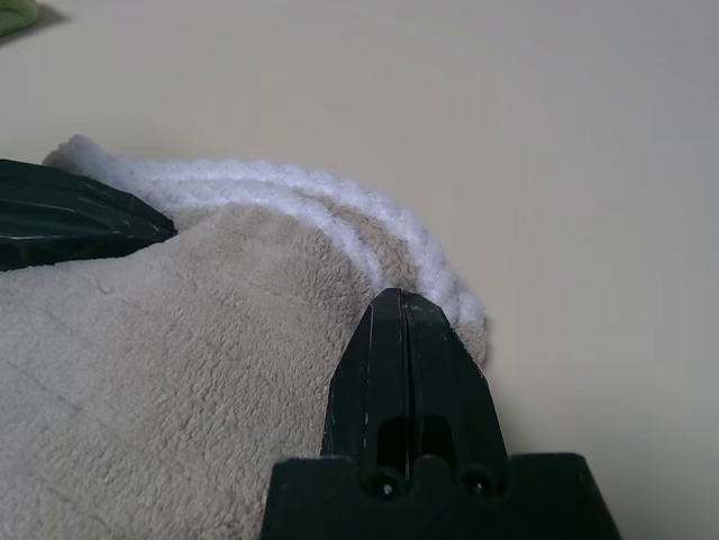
Which has the larger depth value, the towel at pixel <169, 339> or point <519, 69>? point <519, 69>
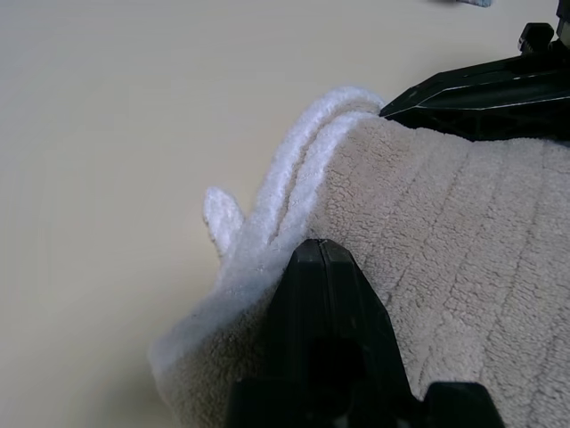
Which has the larger depth value, point <437, 124> or point <69, 390>? point <437, 124>
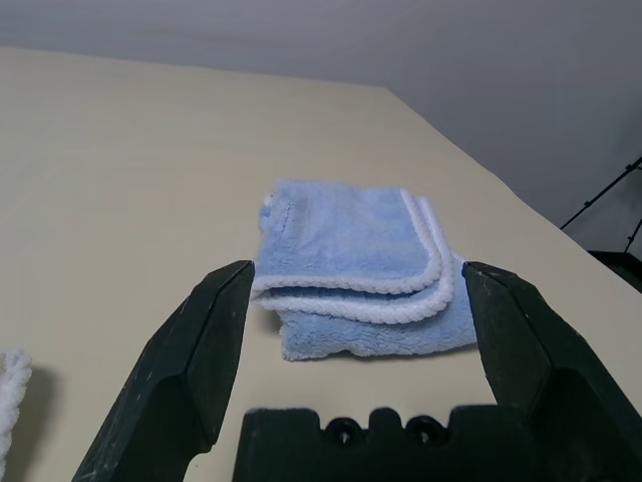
Which has the larger depth value, the folded light blue towel at pixel <351, 265> or point <414, 449>? the folded light blue towel at pixel <351, 265>
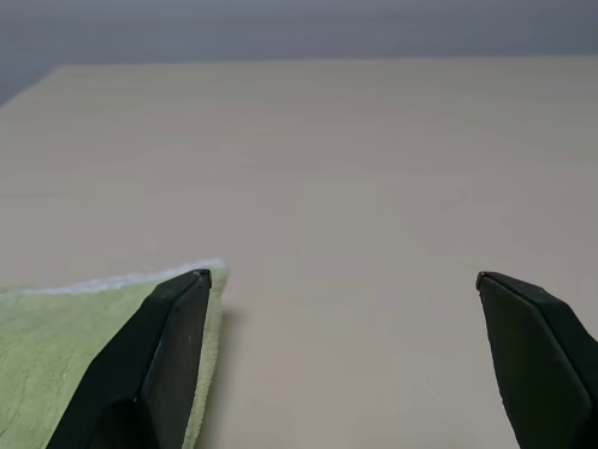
Which has the larger depth value, the folded light green towel at pixel <24, 370> or point <371, 291>? point <371, 291>
